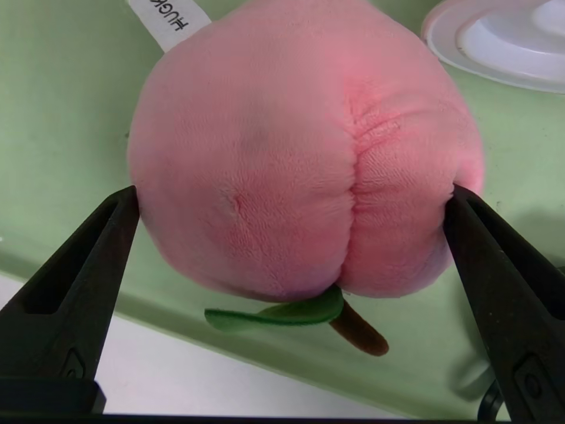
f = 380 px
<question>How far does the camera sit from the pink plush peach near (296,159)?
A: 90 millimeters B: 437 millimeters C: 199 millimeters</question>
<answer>A</answer>
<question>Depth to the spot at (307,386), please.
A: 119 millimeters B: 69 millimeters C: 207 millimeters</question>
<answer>C</answer>
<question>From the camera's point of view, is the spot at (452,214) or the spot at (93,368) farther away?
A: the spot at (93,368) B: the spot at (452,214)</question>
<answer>B</answer>
